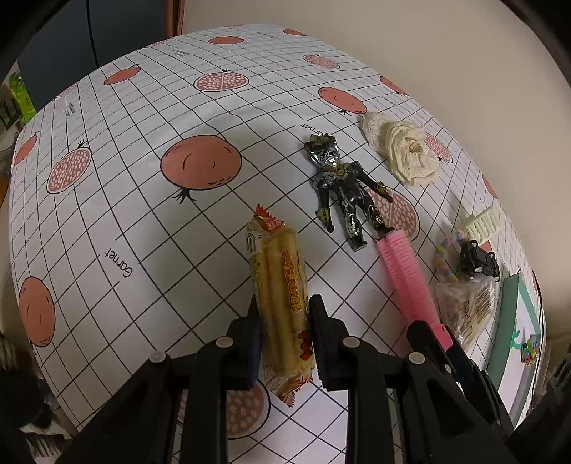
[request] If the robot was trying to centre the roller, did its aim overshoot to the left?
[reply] yes
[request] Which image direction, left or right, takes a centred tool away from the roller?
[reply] left
